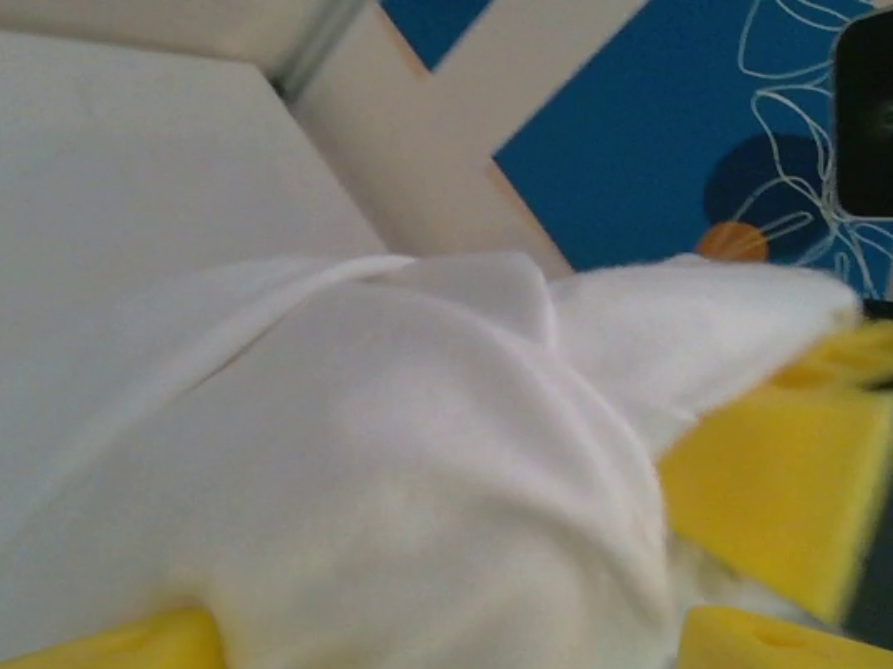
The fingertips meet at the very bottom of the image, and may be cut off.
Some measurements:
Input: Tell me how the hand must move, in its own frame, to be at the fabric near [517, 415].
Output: right: 1.0 cm / up: 2.8 cm / forward: 1.7 cm
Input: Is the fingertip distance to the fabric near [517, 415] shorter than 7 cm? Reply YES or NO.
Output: YES
